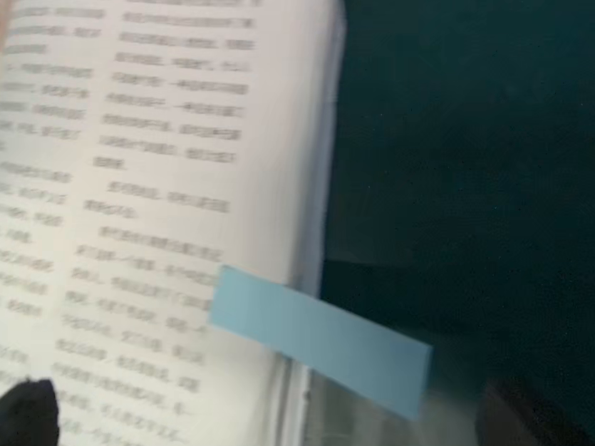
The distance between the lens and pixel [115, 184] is one hundred ninety-six millimetres.
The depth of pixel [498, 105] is one hundred sixty-nine millimetres.
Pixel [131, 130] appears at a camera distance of one hundred ninety-seven millimetres.
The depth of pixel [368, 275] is one hundred eighty millimetres.
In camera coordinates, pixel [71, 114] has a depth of two hundred two millimetres.
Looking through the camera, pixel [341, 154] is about one hundred eighty-three millimetres away.
